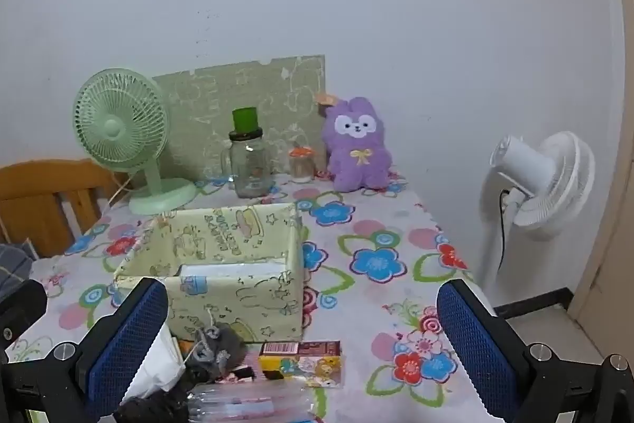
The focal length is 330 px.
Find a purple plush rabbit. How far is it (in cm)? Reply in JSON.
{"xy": [352, 133], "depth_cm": 67.9}
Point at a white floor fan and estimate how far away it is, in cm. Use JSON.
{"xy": [552, 178], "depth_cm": 60.2}
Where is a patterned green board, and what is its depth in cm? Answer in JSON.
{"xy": [202, 97], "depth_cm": 75.0}
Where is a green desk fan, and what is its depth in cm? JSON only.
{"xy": [120, 116], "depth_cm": 53.6}
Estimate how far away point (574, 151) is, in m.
0.548
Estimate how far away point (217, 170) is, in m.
0.822
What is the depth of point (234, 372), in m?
0.288
